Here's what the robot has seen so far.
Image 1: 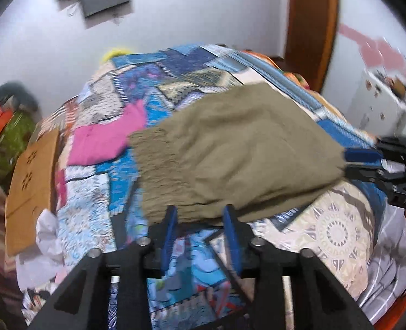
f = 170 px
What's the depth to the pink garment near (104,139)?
Relative to the camera, the pink garment near (104,139) sits at a depth of 40 centimetres.
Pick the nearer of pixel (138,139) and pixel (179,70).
In this photo, of pixel (138,139) and pixel (179,70), the one closer to the camera is pixel (138,139).
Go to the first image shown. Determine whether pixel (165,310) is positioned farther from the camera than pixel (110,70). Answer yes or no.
no
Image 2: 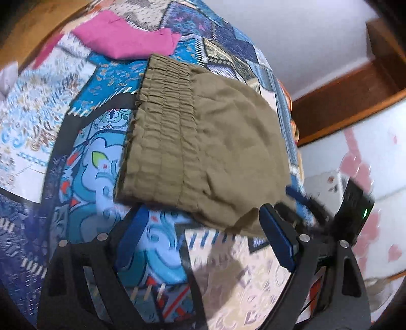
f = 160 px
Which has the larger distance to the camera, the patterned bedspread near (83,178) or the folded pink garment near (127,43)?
Comparing how far the patterned bedspread near (83,178) and the folded pink garment near (127,43) are from the camera, the farther is the folded pink garment.
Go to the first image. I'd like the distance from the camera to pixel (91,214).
The range from the camera to pixel (91,214) is 27 centimetres.
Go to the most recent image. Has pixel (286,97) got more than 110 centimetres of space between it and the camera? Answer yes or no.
no
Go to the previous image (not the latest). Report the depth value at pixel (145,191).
The estimated depth of pixel (145,191) from the camera is 17 centimetres.
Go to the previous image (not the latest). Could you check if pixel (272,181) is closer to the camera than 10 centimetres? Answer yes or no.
no
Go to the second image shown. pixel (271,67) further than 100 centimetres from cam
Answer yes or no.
yes
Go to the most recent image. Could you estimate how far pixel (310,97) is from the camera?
Pixel (310,97) sits 182 centimetres from the camera.
